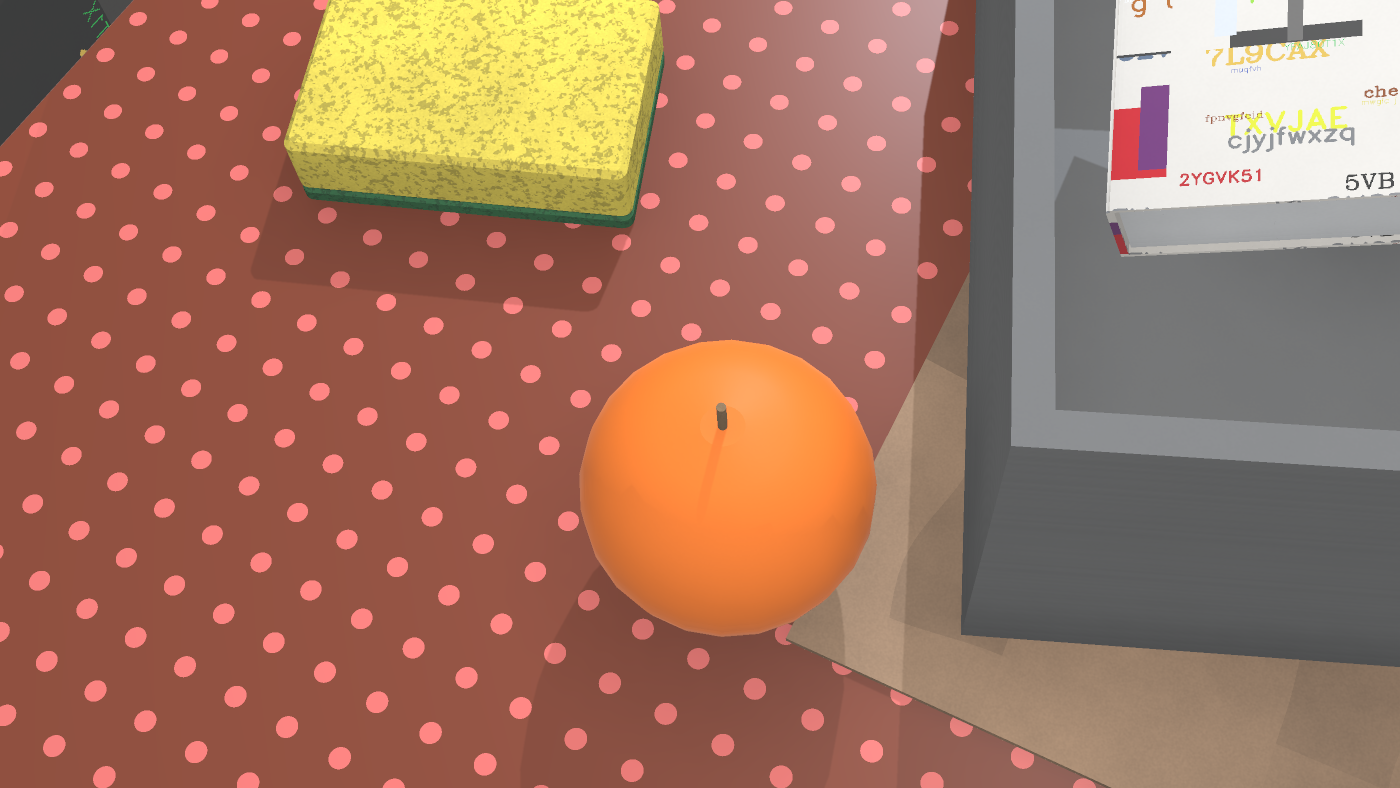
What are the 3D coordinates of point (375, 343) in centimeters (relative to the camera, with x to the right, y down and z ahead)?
(-10.1, -1.6, 51.8)

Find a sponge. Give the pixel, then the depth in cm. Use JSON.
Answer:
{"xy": [481, 107], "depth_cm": 52.2}

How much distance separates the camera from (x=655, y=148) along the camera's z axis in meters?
0.548

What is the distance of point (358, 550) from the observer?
0.486 meters

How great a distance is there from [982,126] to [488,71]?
6.14 inches

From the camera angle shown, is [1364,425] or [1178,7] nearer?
[1178,7]

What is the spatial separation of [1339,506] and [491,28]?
0.996ft

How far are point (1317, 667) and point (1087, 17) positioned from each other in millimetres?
230

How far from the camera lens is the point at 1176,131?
1.309ft

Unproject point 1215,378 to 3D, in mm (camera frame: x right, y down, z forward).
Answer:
(153, -5, 493)

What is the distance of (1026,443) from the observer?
0.357 meters

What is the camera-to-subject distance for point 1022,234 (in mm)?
382

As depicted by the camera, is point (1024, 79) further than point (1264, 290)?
No

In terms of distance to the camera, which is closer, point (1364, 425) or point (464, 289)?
point (1364, 425)

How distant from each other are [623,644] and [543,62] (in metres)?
0.188

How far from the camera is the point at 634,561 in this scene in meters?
0.421

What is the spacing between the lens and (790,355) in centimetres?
43.9

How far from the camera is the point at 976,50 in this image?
549 millimetres
